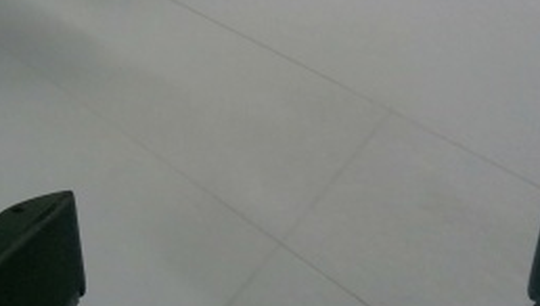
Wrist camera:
- Taking 3 cm as the threshold, is the surface at (x=19, y=260) beyond it from the camera?
= Yes
- Which is nearest the camera out of the surface at (x=436, y=275) and the surface at (x=160, y=179)?
= surface at (x=436, y=275)
- Of the surface at (x=430, y=133) and the surface at (x=451, y=19), which sits deeper in the scene?
= surface at (x=451, y=19)
